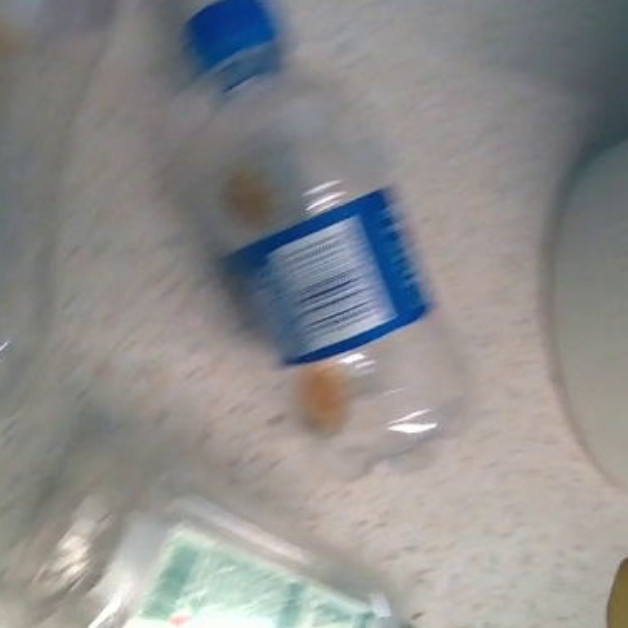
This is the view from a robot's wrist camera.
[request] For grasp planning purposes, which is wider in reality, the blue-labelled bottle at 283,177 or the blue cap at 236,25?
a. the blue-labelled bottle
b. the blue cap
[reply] a
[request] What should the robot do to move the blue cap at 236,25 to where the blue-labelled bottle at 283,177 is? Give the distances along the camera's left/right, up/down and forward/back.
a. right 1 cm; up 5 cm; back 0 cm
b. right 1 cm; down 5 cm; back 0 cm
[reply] b
